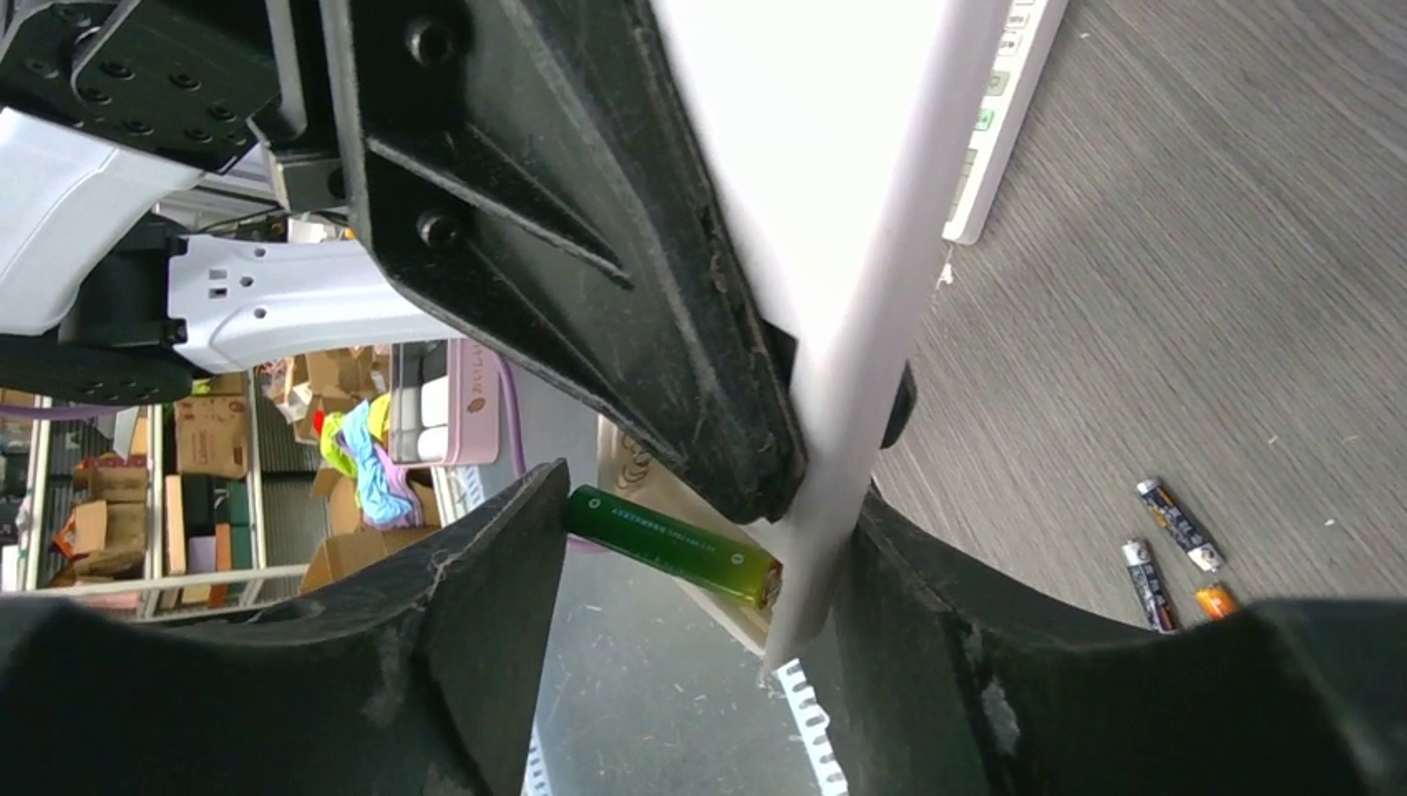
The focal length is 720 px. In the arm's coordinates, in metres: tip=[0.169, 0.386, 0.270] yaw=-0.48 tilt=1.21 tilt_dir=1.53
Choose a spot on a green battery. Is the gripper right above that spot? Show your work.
Green battery: pixel (730, 567)
Where the gripper would land: (692, 481)
Error right in the image ~ 0.021 m
Error up in the image ~ -0.015 m
Image right, in the arm's axes = (cos(yaw), sin(yaw)) = (cos(-0.48), sin(-0.48)) = (0.887, -0.462)
Image up, in the arm's axes = (-sin(yaw), cos(yaw)) = (0.462, 0.887)
Move = error right * image right + error up * image up = 0.021 * (0.887, -0.462) + (-0.015) * (0.462, 0.887) = (0.012, -0.023) m
Goal = tip + move = (0.169, 0.386) + (0.012, -0.023) = (0.181, 0.363) m
Distance to move = sqrt(0.012**2 + (-0.023)**2) = 0.026 m
Lined up (within 0.02 m)? 0.026 >= 0.02, so no
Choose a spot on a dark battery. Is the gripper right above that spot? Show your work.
Dark battery: pixel (1193, 543)
Where the gripper would land: (692, 481)
Error right in the image ~ 0.027 m
Error up in the image ~ -0.022 m
Image right, in the arm's axes = (cos(yaw), sin(yaw)) = (cos(-0.48), sin(-0.48)) = (0.887, -0.462)
Image up, in the arm's axes = (-sin(yaw), cos(yaw)) = (0.462, 0.887)
Move = error right * image right + error up * image up = 0.027 * (0.887, -0.462) + (-0.022) * (0.462, 0.887) = (0.014, -0.032) m
Goal = tip + move = (0.169, 0.386) + (0.014, -0.032) = (0.183, 0.354) m
Distance to move = sqrt(0.014**2 + (-0.032)**2) = 0.035 m
Lined up (within 0.02 m)? 0.035 >= 0.02, so no
